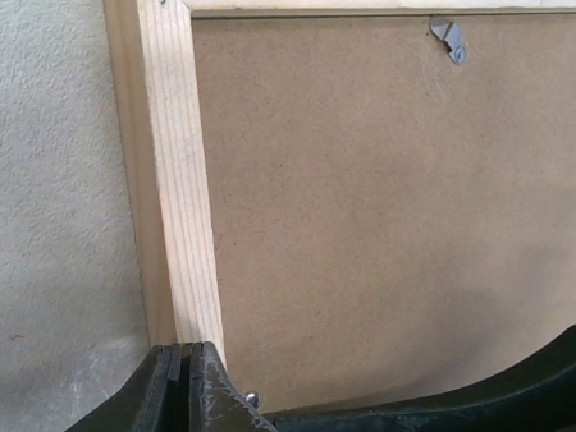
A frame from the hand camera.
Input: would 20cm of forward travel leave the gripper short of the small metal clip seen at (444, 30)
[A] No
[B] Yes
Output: A
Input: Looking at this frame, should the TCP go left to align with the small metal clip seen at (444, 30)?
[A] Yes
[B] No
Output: B
